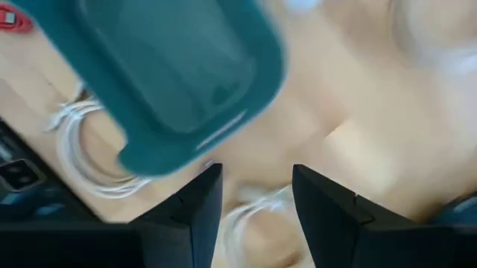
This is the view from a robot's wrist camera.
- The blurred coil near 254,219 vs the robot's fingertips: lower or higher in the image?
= Lower.
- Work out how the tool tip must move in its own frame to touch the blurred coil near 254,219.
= Right 1.4 cm, down 18.1 cm, forward 18.5 cm.
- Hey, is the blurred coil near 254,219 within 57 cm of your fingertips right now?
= Yes.
